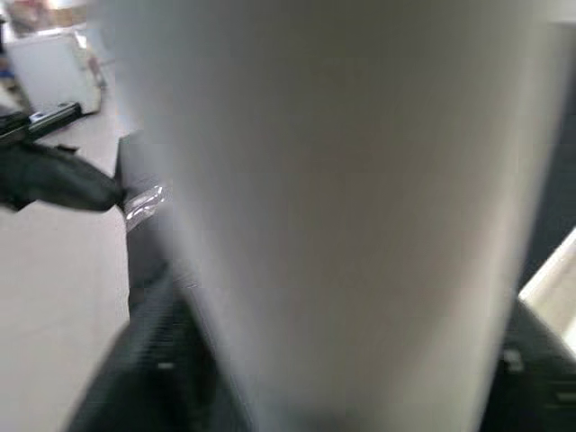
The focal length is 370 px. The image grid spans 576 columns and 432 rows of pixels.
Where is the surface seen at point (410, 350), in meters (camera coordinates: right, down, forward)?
(0.023, 0.026, 0.069)

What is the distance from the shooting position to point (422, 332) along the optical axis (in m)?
0.068

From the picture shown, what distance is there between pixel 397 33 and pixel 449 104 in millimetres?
12

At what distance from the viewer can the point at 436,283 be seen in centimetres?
6.4

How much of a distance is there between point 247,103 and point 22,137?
0.245m

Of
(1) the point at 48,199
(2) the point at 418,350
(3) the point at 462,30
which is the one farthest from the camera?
(1) the point at 48,199

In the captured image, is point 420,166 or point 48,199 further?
point 48,199

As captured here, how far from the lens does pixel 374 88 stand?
5.0 centimetres

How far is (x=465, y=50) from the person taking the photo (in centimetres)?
4.8

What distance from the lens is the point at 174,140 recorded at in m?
0.055

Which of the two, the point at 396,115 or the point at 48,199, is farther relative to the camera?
the point at 48,199

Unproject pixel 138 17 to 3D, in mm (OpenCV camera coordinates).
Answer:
(-20, -26, 48)

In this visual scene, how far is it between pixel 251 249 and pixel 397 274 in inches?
1.01

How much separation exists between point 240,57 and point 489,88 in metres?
0.035

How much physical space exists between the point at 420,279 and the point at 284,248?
0.024m

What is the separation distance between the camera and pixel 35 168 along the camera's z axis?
8.63 inches

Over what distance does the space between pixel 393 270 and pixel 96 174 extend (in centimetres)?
22.2

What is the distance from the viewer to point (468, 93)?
0.167 ft

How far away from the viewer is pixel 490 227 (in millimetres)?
61

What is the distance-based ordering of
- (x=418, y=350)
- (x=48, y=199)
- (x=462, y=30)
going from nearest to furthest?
(x=462, y=30) → (x=418, y=350) → (x=48, y=199)

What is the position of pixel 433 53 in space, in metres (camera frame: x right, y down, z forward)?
(0.019, -0.021, 0.048)

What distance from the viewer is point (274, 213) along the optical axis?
59mm

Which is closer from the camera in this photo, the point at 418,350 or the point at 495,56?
the point at 495,56
